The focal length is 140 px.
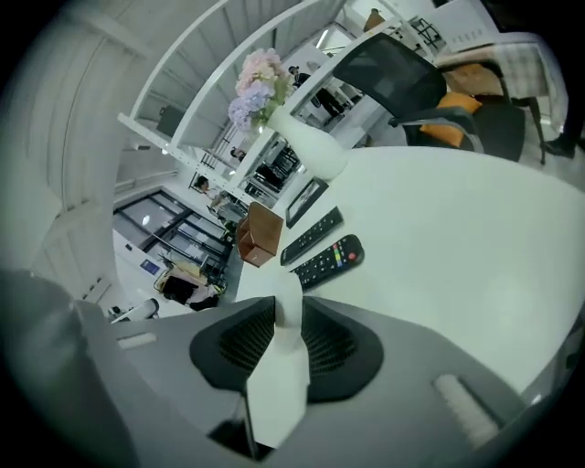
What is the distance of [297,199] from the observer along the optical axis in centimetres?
43.9

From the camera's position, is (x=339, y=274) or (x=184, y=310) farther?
(x=184, y=310)

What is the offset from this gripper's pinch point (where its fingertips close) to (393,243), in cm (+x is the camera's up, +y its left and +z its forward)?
(3.7, -11.9, 2.2)

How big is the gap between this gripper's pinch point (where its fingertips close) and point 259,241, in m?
0.262

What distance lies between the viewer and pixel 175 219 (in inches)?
165.96

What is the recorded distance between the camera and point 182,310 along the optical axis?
2034mm

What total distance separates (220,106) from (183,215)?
5336mm

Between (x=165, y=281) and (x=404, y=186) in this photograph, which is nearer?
(x=404, y=186)

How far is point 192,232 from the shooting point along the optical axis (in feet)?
14.835

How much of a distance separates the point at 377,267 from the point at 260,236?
293 mm

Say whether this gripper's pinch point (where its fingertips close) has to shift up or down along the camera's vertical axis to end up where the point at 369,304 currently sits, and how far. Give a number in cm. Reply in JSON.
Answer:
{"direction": "down", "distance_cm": 2.3}

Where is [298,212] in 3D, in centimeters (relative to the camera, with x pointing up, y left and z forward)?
(4.4, -2.5, 36.9)

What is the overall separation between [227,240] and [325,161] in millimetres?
5625

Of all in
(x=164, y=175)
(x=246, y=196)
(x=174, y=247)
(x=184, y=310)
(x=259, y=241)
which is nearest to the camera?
(x=259, y=241)

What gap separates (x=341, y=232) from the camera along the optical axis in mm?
208

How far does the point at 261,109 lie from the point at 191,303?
12.169ft

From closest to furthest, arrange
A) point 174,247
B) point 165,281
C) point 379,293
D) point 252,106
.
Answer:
point 379,293, point 252,106, point 165,281, point 174,247

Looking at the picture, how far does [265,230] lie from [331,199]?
0.203 meters

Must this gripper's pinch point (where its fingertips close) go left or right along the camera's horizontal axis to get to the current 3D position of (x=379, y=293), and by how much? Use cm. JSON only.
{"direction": "right", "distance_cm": 9.6}

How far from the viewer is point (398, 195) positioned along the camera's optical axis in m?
0.148

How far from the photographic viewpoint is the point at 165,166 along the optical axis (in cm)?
424.1

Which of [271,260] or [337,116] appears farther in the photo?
[337,116]

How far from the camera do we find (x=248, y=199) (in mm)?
764

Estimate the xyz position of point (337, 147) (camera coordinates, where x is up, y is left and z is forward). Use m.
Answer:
(0.182, -0.109, 0.276)

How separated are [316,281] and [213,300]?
3.718m

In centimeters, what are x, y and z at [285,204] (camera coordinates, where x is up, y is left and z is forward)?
(10.0, 1.4, 56.0)

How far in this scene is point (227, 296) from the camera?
2571 millimetres
